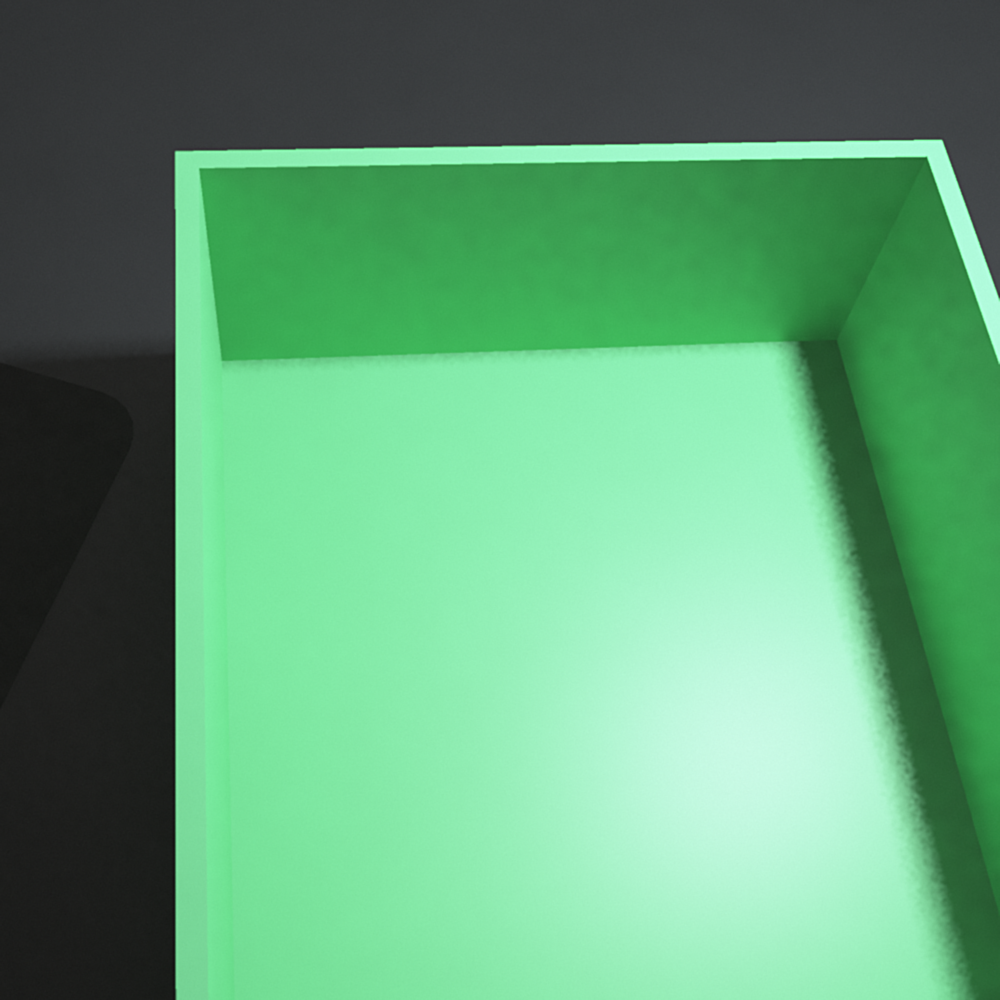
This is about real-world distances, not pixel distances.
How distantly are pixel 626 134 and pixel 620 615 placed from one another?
7.69 inches

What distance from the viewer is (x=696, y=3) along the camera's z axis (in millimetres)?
561

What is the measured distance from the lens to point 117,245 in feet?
1.555

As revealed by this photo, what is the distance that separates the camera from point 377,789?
0.386 meters

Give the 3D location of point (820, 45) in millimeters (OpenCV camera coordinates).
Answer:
(124, -175, 556)

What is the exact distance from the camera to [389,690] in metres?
0.400

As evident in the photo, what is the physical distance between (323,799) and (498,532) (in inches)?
3.77

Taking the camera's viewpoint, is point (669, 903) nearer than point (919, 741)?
Yes

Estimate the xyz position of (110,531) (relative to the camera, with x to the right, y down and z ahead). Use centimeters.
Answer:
(-11.4, 0.9, 42.0)

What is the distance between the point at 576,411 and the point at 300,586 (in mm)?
105

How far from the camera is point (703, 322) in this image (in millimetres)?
462

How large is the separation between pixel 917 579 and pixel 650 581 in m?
0.079

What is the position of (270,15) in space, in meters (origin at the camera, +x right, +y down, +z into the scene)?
(-0.085, -0.180, 0.535)

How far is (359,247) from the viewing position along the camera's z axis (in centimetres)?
41.2

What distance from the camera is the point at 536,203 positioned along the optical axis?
404mm

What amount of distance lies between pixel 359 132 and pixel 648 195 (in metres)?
0.145

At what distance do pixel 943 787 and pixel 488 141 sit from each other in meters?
0.268

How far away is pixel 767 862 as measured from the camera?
386mm

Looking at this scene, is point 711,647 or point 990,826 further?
point 711,647

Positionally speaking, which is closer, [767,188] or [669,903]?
[669,903]

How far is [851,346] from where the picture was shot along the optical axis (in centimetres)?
46.7
